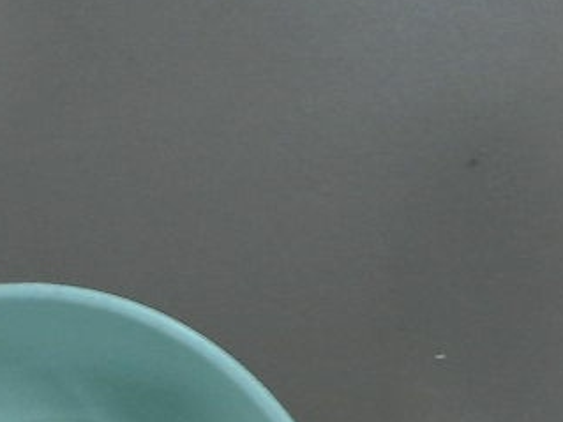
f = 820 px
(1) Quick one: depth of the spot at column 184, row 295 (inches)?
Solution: 11.9 in, roughly.
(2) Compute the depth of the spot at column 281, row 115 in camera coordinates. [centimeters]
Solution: Looks like 30.4 cm.
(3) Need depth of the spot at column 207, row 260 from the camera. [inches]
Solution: Looks like 11.9 in.
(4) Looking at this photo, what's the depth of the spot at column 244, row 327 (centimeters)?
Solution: It's roughly 29.8 cm from the lens.
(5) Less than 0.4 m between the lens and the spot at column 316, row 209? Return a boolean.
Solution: true
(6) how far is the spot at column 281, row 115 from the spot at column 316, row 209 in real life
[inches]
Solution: ~1.5 in
